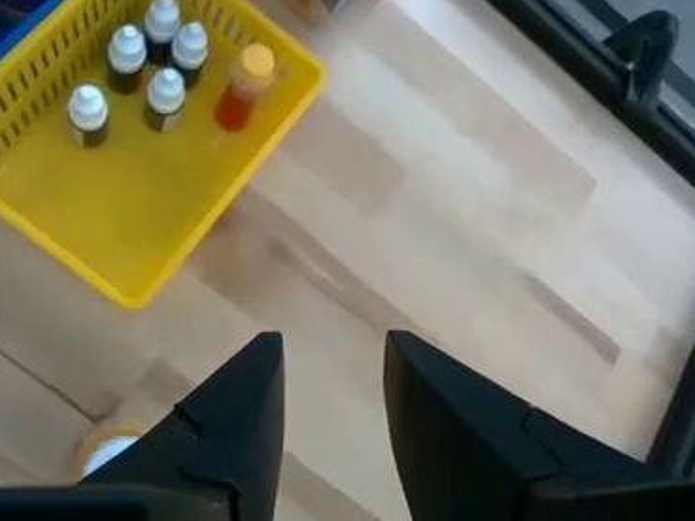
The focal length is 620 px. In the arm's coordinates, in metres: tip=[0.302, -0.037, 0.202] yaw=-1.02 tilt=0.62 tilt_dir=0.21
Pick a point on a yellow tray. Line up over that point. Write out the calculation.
Yellow tray: pixel (97, 206)
Where the gripper would land: (215, 384)
Offset right in the picture ≈ -0.063 m
Offset up in the picture ≈ 0.088 m
Picture right, in the arm's axes = (cos(yaw), sin(yaw)) = (cos(-1.02), sin(-1.02)) = (0.523, -0.852)
Picture up, in the arm's axes = (-sin(yaw), cos(yaw)) = (0.852, 0.523)
Move = offset right · picture right + offset up · picture up = -0.063 · (0.523, -0.852) + 0.088 · (0.852, 0.523) = (0.042, 0.100) m
New position = tip + move = (0.302, -0.037) + (0.042, 0.100) = (0.344, 0.063) m
Length of the move = √(0.042² + 0.100²) = 0.108 m
Already lined up (within 0.02 m)? 0.108 ≥ 0.02, so no
